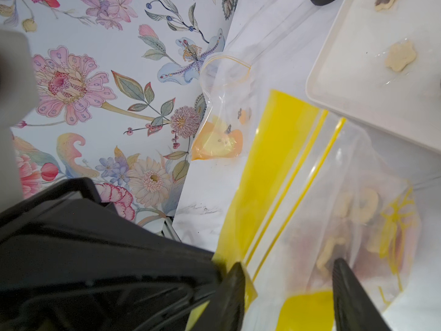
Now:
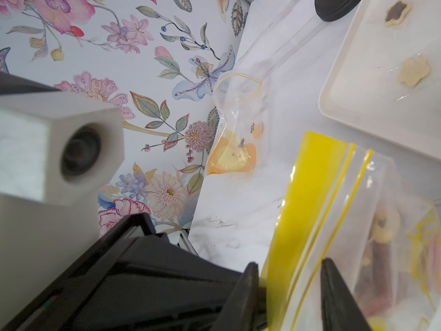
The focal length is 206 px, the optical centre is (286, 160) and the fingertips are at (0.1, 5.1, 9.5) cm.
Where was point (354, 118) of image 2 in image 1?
[342, 104]
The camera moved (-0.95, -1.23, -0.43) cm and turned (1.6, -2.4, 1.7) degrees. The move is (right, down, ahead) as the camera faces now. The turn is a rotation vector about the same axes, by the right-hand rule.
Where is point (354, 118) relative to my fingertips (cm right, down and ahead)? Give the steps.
Match in image 1: (342, 104)
Lens distortion: small
Corrected for the turn = (342, 104) rotated by (-1.6, 2.4, -1.7) degrees = (349, 108)
Disparity in y = 108 - 118 = -10 px
Pixels from centre = 108 - 160 = -52 px
Depth = (focal length * move down - pixels from centre * move ahead) / disparity = (206 * (-1.23) - (-52) * (-0.43)) / (-10) = (-253.38 - 22.36) / (-10) = -275.74 / (-10) = 27.6 cm
Right of the camera: about 9.1 cm
Down from the camera: about -5.2 cm
From the fingertips = (right, down, depth) - fingertips = (9.1, -5.2, 27.6) - (0.1, 5.1, 9.5) = (9.0, -10.3, 18.1) cm
If I closed now, would that point be between the fingertips? no
